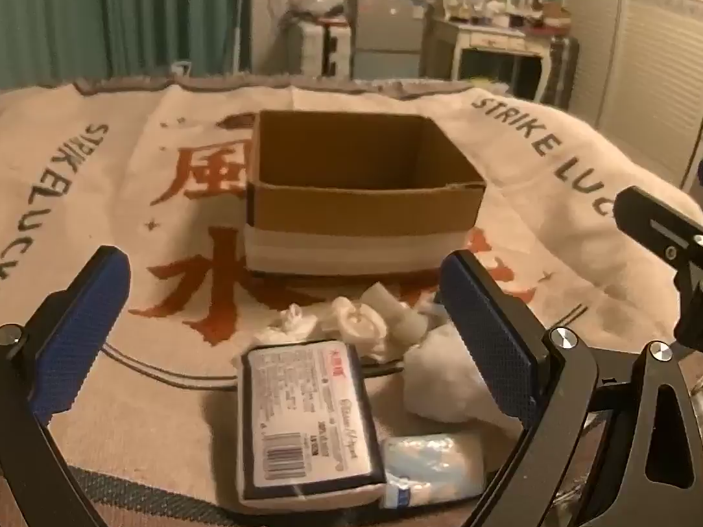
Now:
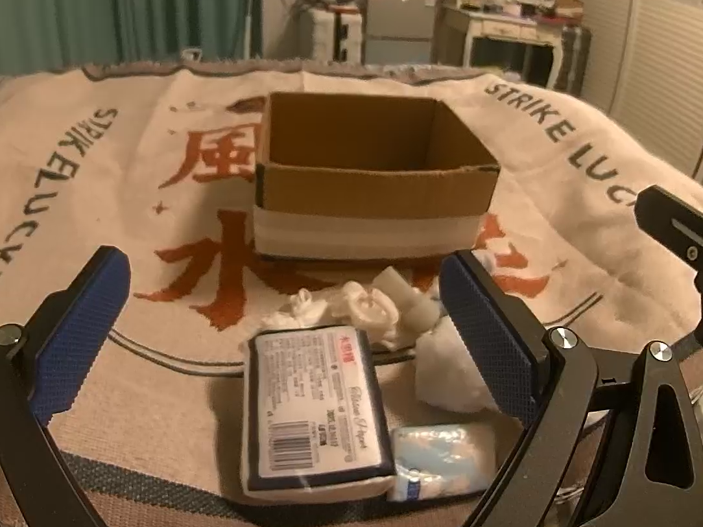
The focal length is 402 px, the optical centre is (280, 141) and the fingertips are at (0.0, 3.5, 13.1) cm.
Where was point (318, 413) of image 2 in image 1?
[310, 424]
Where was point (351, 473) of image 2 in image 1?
[343, 481]
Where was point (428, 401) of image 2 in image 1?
[417, 412]
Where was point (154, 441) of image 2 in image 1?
[151, 452]
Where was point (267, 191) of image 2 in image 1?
[257, 209]
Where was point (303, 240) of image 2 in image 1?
[293, 257]
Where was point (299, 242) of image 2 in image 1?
[290, 258]
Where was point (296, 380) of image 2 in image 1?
[287, 394]
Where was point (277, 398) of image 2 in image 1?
[270, 411]
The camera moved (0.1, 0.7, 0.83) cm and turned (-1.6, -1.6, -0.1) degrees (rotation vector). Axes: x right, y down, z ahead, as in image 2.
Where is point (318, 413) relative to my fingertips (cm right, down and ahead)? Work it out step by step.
Match in image 1: (310, 424)
Lens distortion: too large to triangulate
Estimated depth: about 18.2 cm
Right of the camera: about 2.1 cm
Down from the camera: about 14.9 cm
From the fingertips = (right, down, depth) - fingertips = (2.1, 14.9, 18.2) - (0.0, 3.5, 13.1) = (2.1, 11.4, 5.1) cm
Is that point where the fingertips would close? no
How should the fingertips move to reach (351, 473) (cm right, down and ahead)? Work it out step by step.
Match in image 1: (343, 481)
Lens distortion: too large to triangulate
Estimated depth: about 14.9 cm
Right of the camera: about 3.6 cm
Down from the camera: about 16.9 cm
From the fingertips = (right, down, depth) - fingertips = (3.6, 16.9, 14.9) - (0.0, 3.5, 13.1) = (3.6, 13.4, 1.8) cm
Is that point where the fingertips would close? no
